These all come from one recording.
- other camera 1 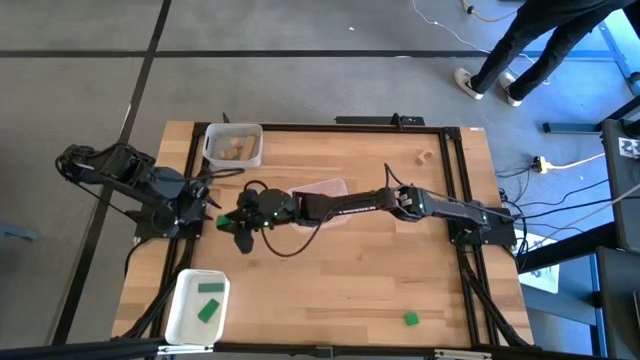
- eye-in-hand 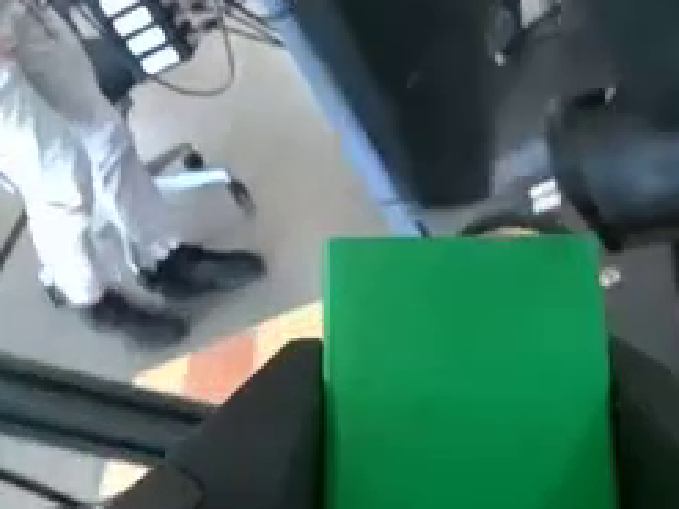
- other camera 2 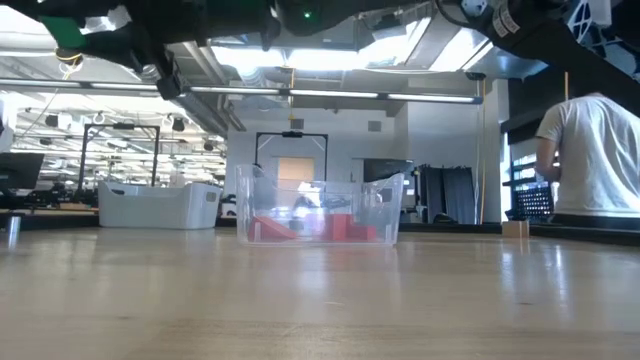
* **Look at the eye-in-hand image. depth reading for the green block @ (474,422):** 9.3 centimetres
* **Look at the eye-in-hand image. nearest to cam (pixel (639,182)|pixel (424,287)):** pixel (424,287)
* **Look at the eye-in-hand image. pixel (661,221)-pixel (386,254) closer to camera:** pixel (386,254)
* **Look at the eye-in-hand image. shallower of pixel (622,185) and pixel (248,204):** pixel (622,185)
